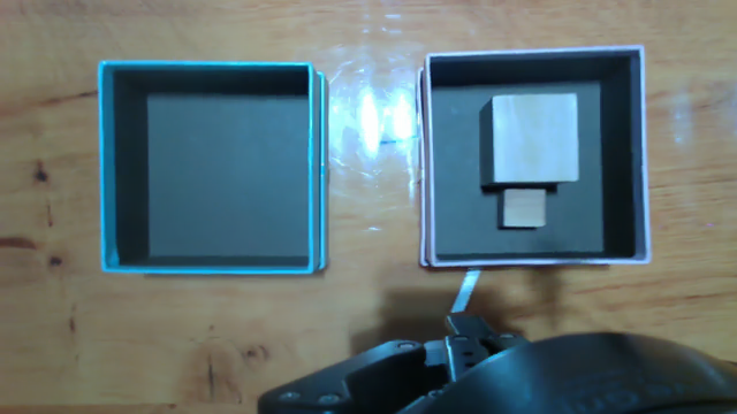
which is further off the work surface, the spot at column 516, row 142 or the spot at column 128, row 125 spot at column 516, row 142
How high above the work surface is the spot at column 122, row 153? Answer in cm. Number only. 5.1
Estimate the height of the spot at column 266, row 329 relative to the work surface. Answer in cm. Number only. 0.0
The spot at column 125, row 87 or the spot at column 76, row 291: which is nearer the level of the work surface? spot at column 76, row 291
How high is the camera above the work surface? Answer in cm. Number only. 43.4
